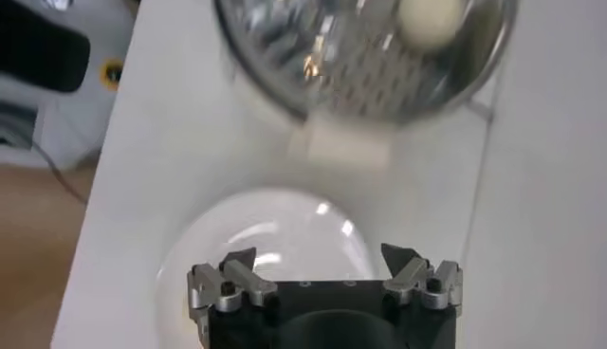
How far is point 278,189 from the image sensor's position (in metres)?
0.44

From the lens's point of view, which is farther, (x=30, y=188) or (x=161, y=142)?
(x=30, y=188)

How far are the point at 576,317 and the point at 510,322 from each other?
0.475ft

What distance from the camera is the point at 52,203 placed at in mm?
972

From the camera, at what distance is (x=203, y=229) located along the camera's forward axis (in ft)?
1.37

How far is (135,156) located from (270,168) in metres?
0.18

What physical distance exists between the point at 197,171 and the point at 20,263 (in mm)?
930

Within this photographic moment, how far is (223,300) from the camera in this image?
0.470 ft

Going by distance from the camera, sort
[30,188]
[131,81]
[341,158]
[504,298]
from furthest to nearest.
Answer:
[30,188] → [504,298] → [131,81] → [341,158]

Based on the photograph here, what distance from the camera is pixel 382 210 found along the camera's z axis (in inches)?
19.87

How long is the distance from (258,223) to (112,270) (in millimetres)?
199

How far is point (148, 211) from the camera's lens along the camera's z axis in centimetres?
41.9

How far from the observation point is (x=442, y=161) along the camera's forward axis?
1.749 feet

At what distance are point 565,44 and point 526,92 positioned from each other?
5.29 inches

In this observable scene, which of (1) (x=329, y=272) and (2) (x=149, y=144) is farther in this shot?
(1) (x=329, y=272)

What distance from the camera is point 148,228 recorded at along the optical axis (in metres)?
0.42

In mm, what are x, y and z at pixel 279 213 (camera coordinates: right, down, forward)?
(-38, 48, 446)

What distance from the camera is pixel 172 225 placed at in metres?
0.43

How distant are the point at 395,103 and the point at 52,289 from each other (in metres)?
1.17

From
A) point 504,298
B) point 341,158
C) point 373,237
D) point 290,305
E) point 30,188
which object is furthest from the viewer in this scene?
point 30,188

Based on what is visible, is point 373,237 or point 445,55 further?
point 373,237

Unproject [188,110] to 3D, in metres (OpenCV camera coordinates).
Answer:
(-0.164, -0.097, 0.434)

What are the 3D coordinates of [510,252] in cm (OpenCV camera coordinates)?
(36.9, 13.0, 55.7)
